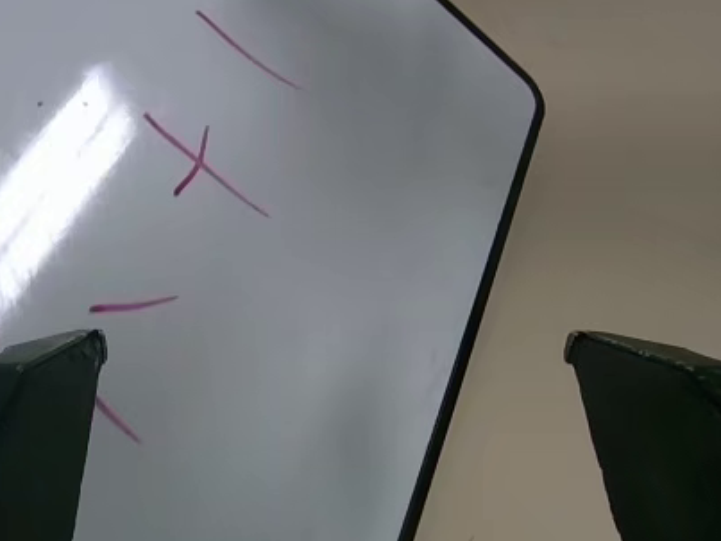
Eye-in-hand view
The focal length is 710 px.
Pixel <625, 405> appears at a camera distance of 0.092 m.
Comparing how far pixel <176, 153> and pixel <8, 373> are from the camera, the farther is pixel <176, 153>.
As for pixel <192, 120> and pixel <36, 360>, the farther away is pixel <192, 120>.
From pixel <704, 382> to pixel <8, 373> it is 0.074 m.
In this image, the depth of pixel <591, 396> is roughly 0.102 m.
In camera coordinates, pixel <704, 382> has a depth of 0.078 m.
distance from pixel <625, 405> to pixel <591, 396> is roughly 0.010 m
